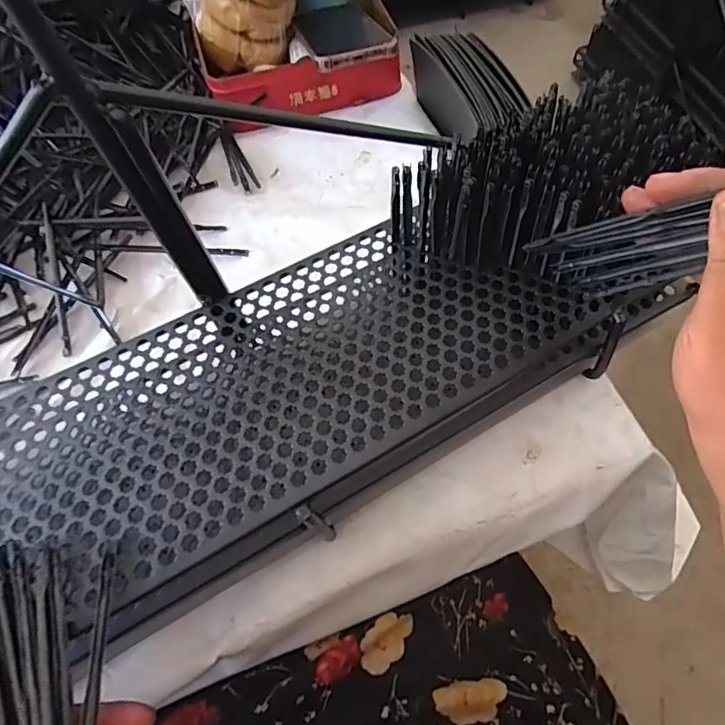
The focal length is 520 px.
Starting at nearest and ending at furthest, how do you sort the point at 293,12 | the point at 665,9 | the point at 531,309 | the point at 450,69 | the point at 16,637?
the point at 16,637 < the point at 531,309 < the point at 450,69 < the point at 293,12 < the point at 665,9

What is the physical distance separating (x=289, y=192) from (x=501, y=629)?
1.341 ft

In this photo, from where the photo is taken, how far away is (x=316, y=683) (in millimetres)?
334

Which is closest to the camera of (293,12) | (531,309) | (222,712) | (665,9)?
(531,309)

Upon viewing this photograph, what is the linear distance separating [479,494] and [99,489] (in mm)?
223

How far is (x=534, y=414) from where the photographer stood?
0.37 meters

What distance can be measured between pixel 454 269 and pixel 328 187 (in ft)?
0.71

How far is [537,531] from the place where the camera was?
35.7cm

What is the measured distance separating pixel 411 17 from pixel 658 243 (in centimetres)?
148.8

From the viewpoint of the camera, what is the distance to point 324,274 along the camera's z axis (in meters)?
0.34

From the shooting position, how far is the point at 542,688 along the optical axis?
0.34 meters

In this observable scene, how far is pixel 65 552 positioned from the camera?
0.902ft

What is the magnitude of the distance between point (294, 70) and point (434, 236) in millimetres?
298

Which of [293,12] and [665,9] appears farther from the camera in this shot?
[665,9]

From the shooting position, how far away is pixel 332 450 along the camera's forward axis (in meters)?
0.29

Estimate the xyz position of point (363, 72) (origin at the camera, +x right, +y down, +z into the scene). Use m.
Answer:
(0.002, -0.301, 0.515)

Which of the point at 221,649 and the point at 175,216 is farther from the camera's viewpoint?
the point at 221,649

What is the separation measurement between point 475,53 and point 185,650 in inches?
20.08

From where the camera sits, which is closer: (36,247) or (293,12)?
(36,247)

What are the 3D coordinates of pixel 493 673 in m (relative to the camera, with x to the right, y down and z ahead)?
(0.086, 0.200, 0.342)

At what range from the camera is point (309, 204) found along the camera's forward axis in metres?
0.48

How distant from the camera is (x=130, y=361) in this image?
326 millimetres

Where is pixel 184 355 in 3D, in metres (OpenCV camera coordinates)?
(-0.107, -0.005, 0.326)
